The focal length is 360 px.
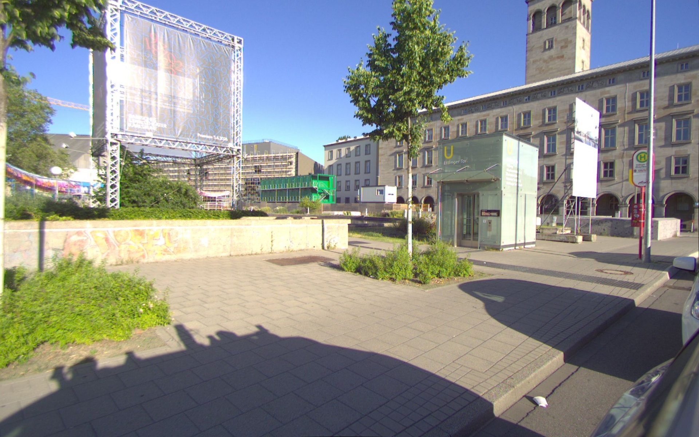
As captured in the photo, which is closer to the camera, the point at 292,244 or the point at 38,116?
the point at 292,244

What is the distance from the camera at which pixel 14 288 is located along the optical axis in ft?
14.9

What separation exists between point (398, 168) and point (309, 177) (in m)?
18.8

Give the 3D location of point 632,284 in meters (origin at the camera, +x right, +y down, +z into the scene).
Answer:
(5.82, 1.37, 7.31)

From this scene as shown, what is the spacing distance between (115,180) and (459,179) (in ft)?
43.5

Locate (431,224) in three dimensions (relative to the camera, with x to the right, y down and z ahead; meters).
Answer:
(4.91, 0.53, 20.44)

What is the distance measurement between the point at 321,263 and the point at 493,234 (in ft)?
25.7

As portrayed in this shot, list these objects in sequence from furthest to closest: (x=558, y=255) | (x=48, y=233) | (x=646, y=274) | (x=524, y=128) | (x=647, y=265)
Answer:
(x=524, y=128), (x=558, y=255), (x=647, y=265), (x=646, y=274), (x=48, y=233)

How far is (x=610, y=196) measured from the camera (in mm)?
50535

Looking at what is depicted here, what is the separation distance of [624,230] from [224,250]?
2621cm

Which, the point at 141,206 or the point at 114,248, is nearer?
the point at 114,248

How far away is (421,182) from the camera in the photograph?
70.3 m

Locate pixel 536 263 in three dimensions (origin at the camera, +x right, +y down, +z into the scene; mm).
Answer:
(5095, 1268, 9606)

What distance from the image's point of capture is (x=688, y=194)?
1764 inches

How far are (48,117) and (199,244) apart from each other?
7552 centimetres

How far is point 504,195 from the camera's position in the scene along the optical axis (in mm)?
13182

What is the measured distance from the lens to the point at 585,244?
1623 centimetres

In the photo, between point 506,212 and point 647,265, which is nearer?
point 647,265

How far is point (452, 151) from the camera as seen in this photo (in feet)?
48.5

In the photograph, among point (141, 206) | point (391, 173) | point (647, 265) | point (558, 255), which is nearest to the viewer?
point (647, 265)

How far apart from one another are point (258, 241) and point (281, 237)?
77 cm

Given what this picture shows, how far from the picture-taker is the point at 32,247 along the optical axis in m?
6.85

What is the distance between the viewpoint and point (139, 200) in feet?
47.7
